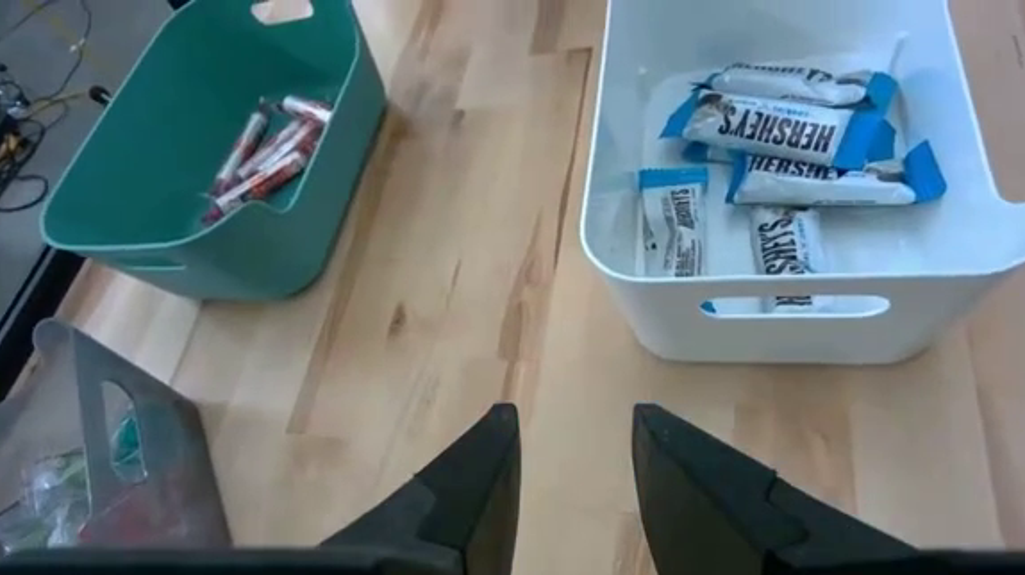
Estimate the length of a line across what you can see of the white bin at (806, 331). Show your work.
Real size ~ 13.8 cm
Opposite edges: (586, 182), (993, 182)
Apparent size = 993 - 586 = 407 px
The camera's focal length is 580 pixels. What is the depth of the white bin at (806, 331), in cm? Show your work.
Distance = focal length * real size / apparent size = 580 * 13.8 / 407 = 19.7 cm
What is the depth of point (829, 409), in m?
0.228
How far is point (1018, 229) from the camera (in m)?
0.174
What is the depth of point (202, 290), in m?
0.330
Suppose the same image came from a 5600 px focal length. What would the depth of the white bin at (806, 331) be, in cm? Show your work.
Distance = focal length * real size / apparent size = 5600 * 13.8 / 407 = 189.9 cm
